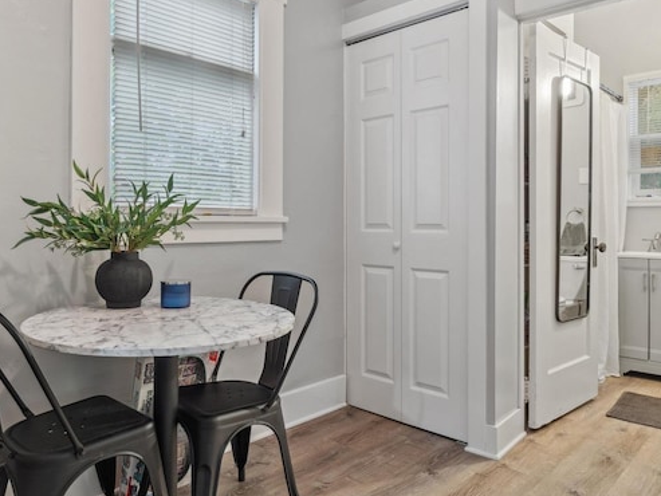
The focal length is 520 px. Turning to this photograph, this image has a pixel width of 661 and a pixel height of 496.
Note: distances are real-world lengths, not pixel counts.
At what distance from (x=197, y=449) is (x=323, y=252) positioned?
1524 millimetres

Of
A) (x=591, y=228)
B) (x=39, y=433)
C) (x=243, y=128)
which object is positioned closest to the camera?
(x=39, y=433)

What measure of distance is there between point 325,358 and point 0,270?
175cm

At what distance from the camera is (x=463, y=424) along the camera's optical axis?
260 centimetres

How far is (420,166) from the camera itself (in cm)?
275

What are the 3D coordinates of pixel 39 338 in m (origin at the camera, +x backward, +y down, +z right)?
(-1.44, 0.25, -0.81)

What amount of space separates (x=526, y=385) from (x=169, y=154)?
2171 mm

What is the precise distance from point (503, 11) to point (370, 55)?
762 mm

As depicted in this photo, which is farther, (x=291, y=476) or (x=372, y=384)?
(x=372, y=384)

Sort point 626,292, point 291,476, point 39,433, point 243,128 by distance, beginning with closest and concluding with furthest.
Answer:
point 39,433 < point 291,476 < point 243,128 < point 626,292

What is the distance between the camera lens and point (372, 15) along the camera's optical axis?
9.49 feet

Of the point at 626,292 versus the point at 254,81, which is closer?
the point at 254,81

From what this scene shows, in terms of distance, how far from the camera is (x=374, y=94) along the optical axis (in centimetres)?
294

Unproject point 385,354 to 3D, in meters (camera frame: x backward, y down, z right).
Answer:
(-2.95, 0.60, 0.31)

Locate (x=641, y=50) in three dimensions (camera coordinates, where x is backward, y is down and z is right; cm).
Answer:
(-419, -158, 248)

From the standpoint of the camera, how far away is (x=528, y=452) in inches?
99.9

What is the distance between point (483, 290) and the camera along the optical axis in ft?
8.15

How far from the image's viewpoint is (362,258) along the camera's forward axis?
3.04 meters

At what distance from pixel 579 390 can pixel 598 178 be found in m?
1.41

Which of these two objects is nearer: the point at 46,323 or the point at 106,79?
the point at 46,323

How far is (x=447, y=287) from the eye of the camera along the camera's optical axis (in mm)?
2660

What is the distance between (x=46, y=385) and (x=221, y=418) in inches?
21.7

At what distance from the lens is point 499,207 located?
8.11ft
